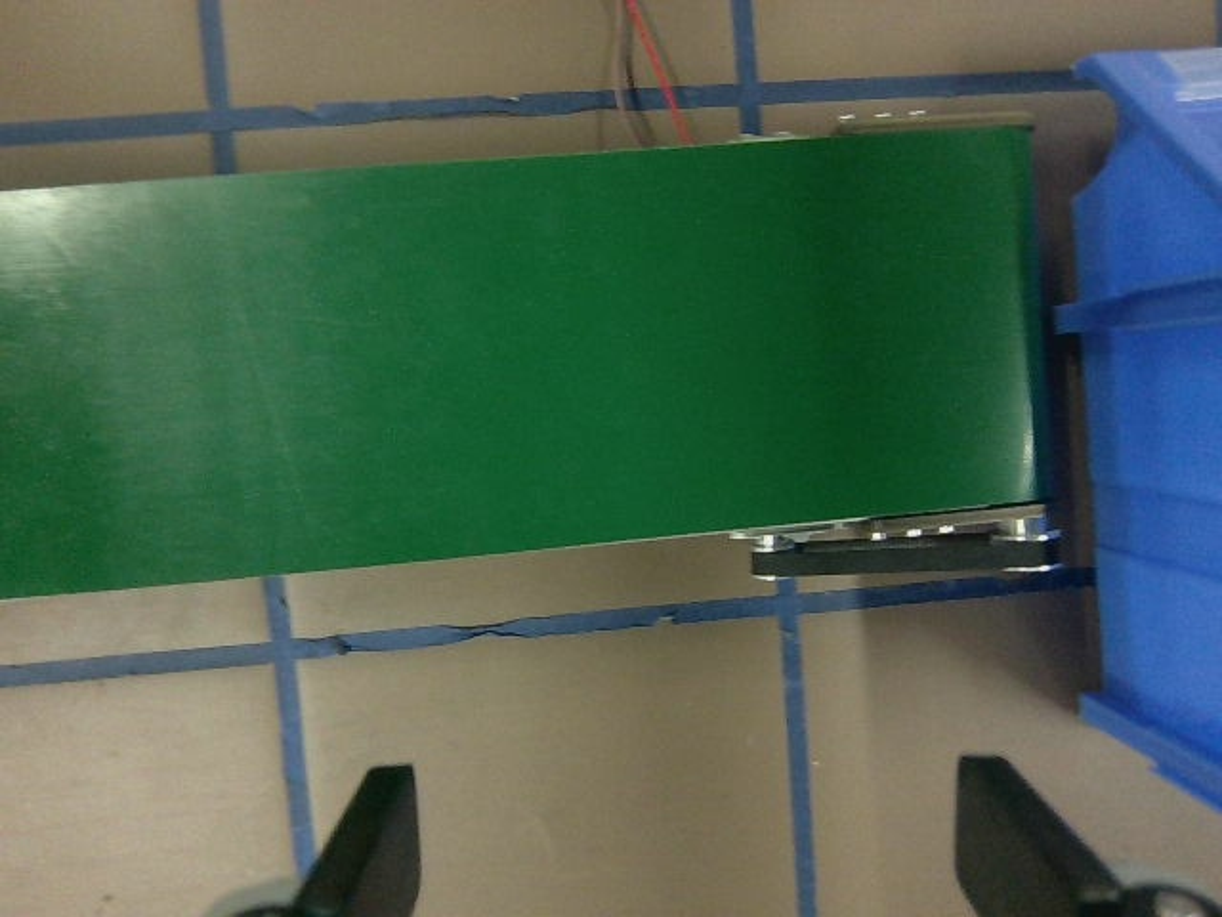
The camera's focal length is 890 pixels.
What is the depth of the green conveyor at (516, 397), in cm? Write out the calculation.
Physical size ≈ 14.7 cm
Opposite edges: (500, 161), (527, 548)
Size in pixels = √((527 − 500)² + (548 − 161)²) = 388 px
Distance = focal length × physical size / size in pixels = 890 × 14.7 / 388 = 33.7 cm
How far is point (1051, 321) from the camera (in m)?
0.427
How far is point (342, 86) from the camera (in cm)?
39.5
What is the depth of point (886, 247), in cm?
34.7
